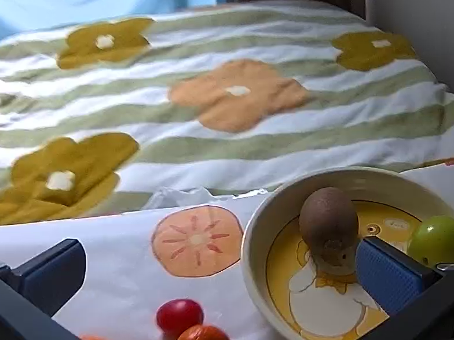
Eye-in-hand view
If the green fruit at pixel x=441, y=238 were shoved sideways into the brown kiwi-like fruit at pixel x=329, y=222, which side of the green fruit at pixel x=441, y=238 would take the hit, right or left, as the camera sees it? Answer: left
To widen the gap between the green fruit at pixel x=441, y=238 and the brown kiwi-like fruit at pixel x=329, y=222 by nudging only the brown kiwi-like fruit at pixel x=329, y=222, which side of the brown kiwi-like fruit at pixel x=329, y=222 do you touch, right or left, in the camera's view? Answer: right
